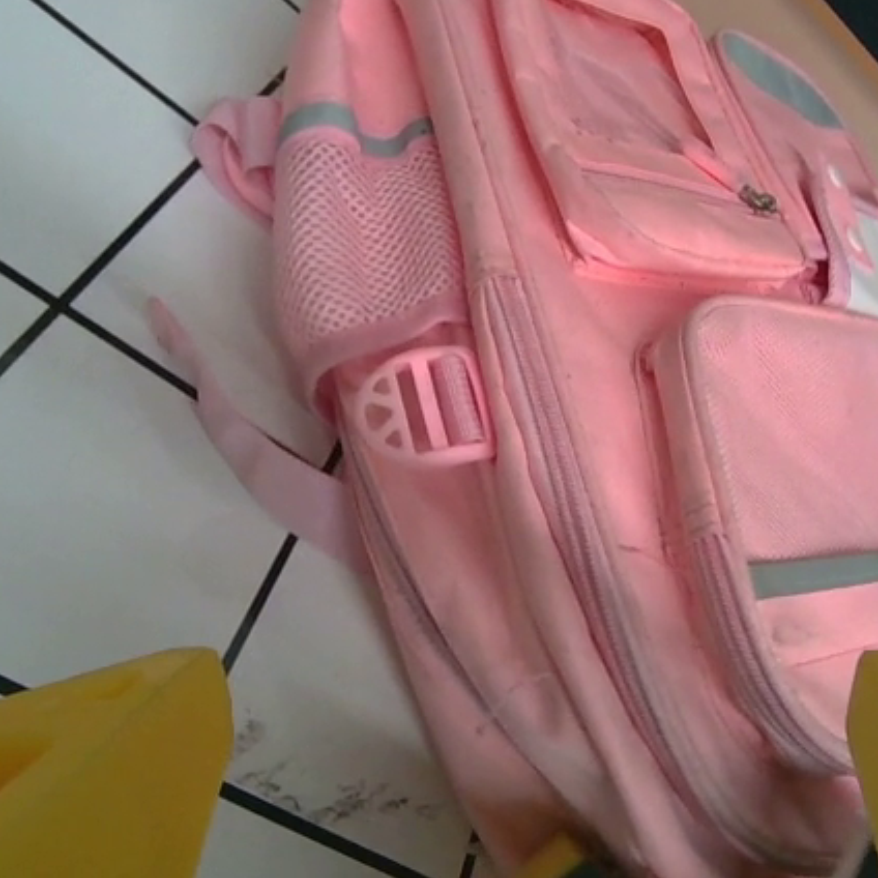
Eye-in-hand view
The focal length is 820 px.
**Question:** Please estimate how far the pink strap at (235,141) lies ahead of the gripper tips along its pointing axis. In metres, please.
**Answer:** 0.249 m.

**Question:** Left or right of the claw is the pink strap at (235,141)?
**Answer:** Left.

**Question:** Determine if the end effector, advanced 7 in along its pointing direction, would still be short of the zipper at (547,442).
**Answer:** No.

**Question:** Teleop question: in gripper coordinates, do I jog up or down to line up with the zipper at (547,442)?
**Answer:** Down.

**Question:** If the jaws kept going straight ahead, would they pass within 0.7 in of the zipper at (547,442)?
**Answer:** No.

